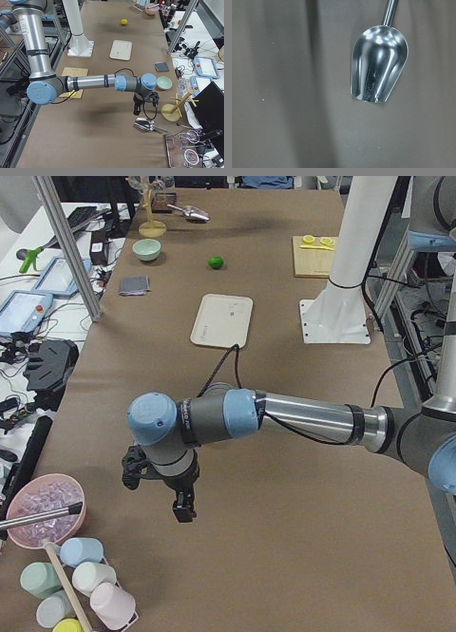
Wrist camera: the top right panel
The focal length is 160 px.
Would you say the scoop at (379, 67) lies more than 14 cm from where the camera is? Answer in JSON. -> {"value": true}
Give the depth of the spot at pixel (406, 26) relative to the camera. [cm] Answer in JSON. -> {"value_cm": 31.8}
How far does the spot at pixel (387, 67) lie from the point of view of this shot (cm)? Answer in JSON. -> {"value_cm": 29.7}
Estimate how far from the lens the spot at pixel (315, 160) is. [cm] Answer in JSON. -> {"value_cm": 34.6}
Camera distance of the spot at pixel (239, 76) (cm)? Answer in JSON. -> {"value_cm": 33.2}
